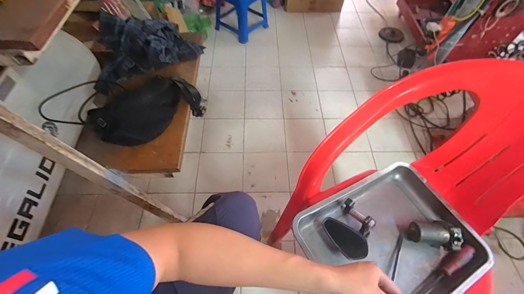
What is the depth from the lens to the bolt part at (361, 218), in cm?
60.9
